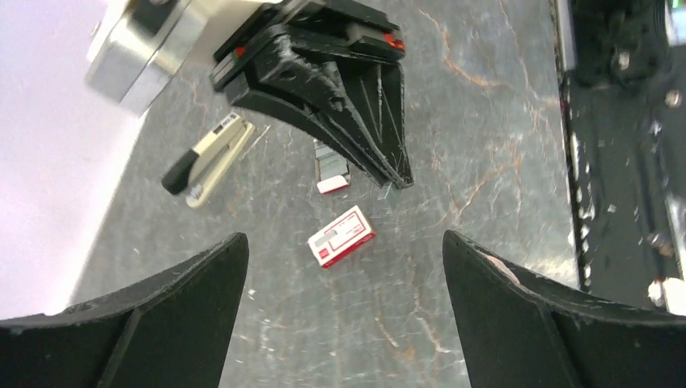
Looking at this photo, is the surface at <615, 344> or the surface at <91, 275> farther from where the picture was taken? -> surface at <91, 275>
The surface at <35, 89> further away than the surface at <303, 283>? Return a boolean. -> true
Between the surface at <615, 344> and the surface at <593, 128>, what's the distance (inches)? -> 13
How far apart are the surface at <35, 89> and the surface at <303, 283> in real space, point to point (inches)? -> 22
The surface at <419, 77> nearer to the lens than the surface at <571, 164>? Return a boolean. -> false
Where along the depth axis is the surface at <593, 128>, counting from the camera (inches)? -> 13
